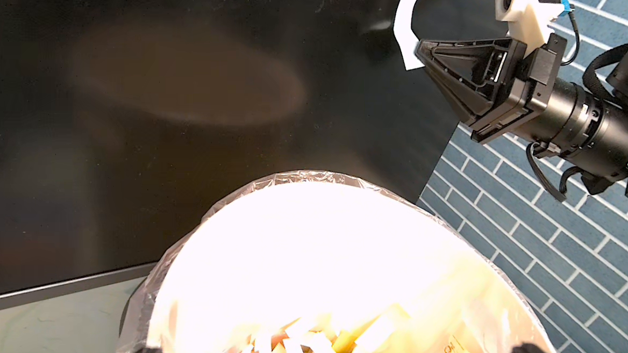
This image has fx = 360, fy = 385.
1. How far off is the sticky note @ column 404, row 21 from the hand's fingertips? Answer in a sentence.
The gap from the gripper tips to the sticky note @ column 404, row 21 is around 30.0 centimeters.
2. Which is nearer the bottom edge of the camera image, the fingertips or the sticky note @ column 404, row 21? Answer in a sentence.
The fingertips are nearer the bottom of the camera image than the sticky note @ column 404, row 21.
